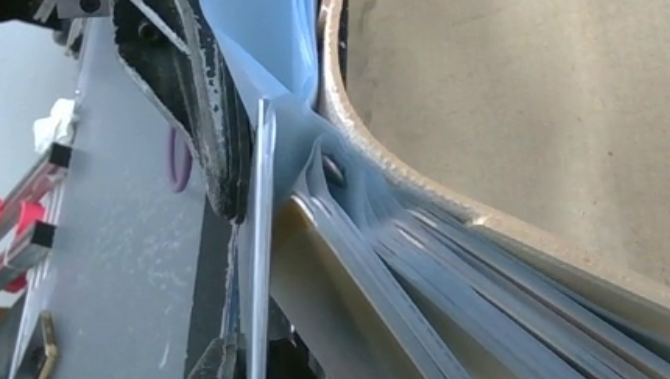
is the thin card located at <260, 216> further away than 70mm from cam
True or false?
True
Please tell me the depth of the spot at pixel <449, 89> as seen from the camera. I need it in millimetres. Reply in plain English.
Its depth is about 315mm.
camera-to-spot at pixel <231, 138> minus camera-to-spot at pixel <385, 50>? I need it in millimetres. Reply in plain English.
Estimated -223mm.
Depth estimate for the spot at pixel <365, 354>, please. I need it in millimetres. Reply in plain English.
I'd say 128mm.
